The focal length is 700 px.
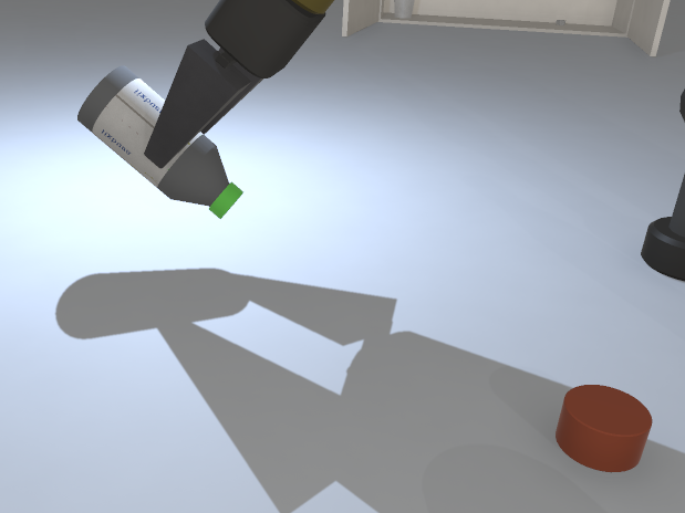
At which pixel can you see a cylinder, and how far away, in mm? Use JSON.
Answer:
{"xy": [603, 428], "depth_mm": 392}

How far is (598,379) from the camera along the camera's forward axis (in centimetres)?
48.4

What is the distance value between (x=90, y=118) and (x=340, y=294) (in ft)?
0.79

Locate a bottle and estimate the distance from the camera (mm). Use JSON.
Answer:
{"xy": [130, 134], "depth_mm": 539}

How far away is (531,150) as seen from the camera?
985mm

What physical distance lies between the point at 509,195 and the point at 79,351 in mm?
523

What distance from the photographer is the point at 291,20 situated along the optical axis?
47.4 centimetres

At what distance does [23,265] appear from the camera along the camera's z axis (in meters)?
0.59

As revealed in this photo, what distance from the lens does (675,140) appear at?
1.07 m

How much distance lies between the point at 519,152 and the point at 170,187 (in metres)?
0.58

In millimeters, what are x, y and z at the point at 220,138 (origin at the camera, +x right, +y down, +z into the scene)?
(-167, -161, 960)

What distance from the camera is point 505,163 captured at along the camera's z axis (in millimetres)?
927

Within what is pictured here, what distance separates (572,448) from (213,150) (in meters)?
0.34

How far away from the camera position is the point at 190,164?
546mm

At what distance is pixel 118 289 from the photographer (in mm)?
560

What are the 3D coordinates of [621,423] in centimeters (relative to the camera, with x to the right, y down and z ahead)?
(15.7, 9.5, 39.7)
